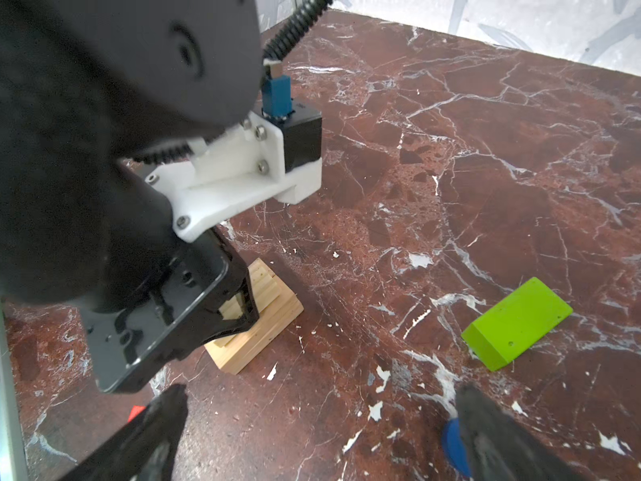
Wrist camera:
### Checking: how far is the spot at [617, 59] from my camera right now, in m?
0.364 meters

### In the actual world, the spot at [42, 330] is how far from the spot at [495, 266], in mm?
444 millimeters

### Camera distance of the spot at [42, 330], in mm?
273 millimeters

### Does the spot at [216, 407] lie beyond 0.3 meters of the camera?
no

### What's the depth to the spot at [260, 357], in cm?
22.6 centimeters

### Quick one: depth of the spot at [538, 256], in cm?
23.7 centimeters

